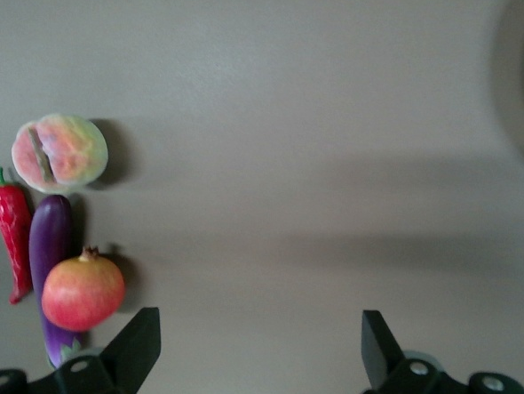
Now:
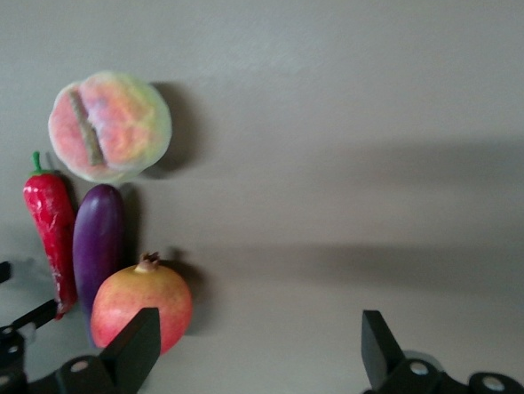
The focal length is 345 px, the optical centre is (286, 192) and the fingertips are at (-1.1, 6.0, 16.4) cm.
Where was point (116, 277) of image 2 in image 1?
[63, 264]
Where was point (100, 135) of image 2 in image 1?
[51, 160]
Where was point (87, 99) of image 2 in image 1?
[41, 134]
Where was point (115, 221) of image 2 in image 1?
[64, 222]
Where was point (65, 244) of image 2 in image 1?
[23, 240]
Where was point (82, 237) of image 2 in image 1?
[36, 234]
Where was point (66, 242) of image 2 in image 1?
[23, 239]
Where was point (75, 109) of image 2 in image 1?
[32, 141]
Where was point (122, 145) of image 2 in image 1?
[67, 167]
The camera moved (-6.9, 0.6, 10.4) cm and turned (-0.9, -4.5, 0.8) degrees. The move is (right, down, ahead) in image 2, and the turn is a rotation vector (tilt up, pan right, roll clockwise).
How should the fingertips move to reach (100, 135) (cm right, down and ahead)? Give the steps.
In image 1: (51, 160)
Lens distortion: small
Without the rotation = (51, 160) rotated by (0.9, 4.5, -0.8) degrees = (88, 159)
Parallax in y = 159 − 135 = 24 px
Pixels from centre = 159 − 192 = -33 px
Depth = (focal length × move down − pixels from centre × move ahead) ÷ parallax = (345 × 0.6 − (-33) × 10.4) ÷ 24 = (207 − (-343.2)) ÷ 24 = 550.2 ÷ 24 = 22.9 cm
Right of the camera ≈ -12.5 cm
Down from the camera ≈ -3.8 cm
Offset = (right, down, depth) − fingertips = (-12.5, -3.8, 22.9) − (-1.1, 6.0, 16.4) = (-11.4, -9.8, 6.5) cm
Between the fingers? no
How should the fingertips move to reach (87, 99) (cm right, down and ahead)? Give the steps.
In image 1: (41, 134)
Lens distortion: small
Without the rotation = (41, 134) rotated by (0.9, 4.5, -0.8) degrees = (78, 135)
Parallax in y = 135 − 99 = 36 px
Pixels from centre = 135 − 192 = -57 px
Depth = (focal length × move down − pixels from centre × move ahead) ÷ parallax = (345 × 0.6 − (-57) × 10.4) ÷ 36 = (207 − (-592.8)) ÷ 36 = 799.8 ÷ 36 = 22.2 cm
Right of the camera ≈ -13.0 cm
Down from the camera ≈ -6.1 cm
Offset = (right, down, depth) − fingertips = (-13.0, -6.1, 22.2) − (-1.1, 6.0, 16.4) = (-11.9, -12.1, 5.8) cm
Between the fingers? no
